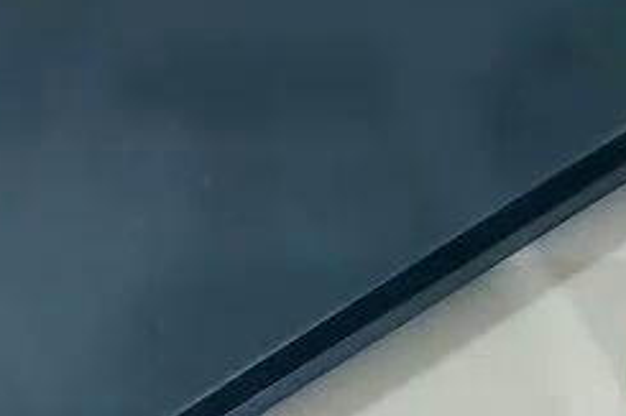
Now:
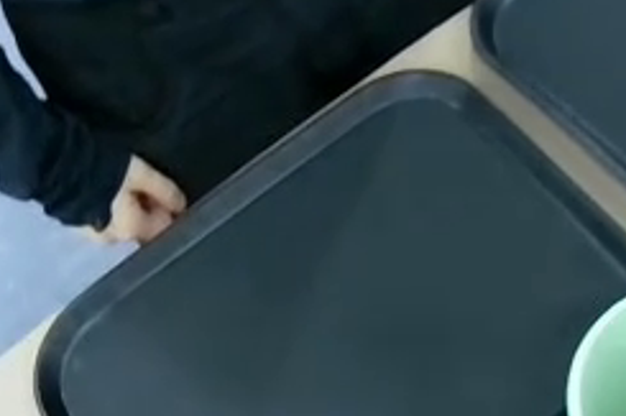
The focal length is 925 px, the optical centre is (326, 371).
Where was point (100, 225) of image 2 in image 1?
out of view
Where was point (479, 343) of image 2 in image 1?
[402, 39]
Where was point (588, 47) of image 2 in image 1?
out of view
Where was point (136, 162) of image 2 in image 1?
out of view
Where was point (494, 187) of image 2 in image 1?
out of view
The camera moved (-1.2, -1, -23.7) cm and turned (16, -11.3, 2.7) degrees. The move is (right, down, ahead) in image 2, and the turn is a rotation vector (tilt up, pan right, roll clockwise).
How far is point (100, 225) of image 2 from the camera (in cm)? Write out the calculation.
Same point in image 1: out of view, so can't triangulate
Depth ≈ 71.2 cm
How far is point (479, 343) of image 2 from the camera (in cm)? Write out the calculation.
Same point in image 1: (402, 39)
Lens distortion: too large to triangulate
Depth ≈ 50.5 cm
